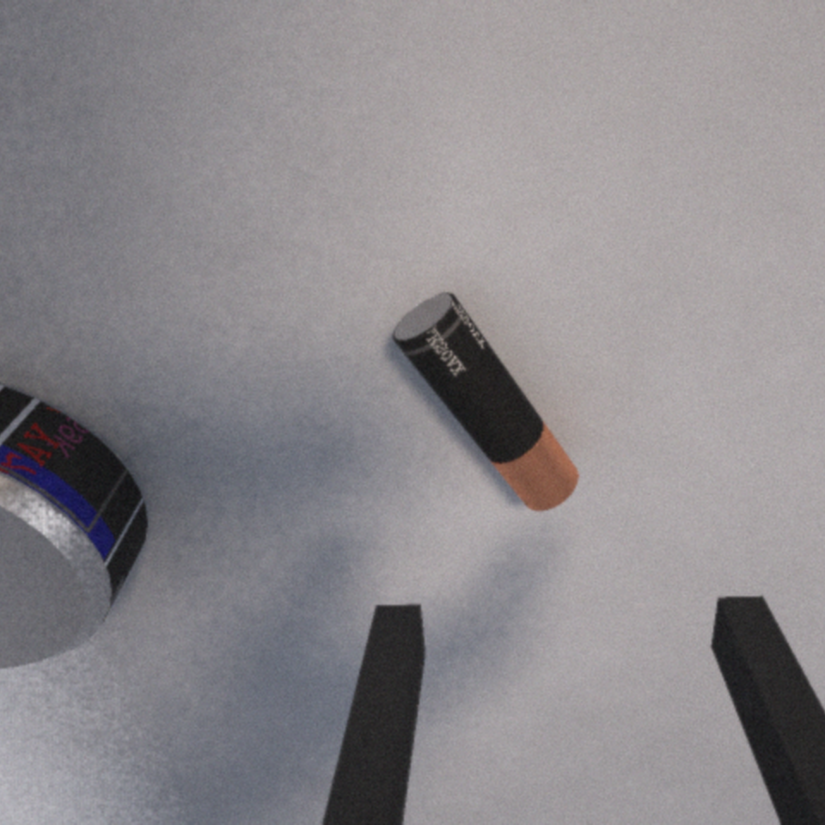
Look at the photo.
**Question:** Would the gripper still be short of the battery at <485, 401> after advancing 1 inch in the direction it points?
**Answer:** Yes

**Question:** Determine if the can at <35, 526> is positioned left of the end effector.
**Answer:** Yes

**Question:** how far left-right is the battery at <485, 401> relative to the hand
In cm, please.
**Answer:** 1.5 left

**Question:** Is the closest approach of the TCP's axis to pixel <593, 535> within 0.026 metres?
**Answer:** No

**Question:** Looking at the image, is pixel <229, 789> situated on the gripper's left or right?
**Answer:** left

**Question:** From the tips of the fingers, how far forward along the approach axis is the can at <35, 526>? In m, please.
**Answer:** 0.042

